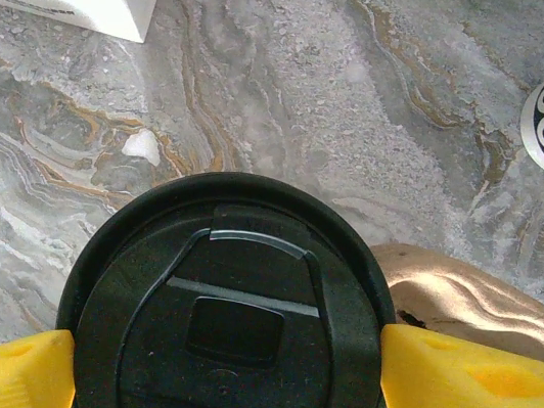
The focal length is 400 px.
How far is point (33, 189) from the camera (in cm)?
21.8
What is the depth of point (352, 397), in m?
0.088
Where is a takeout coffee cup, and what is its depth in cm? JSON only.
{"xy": [227, 319], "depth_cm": 8.9}
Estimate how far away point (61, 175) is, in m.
0.219
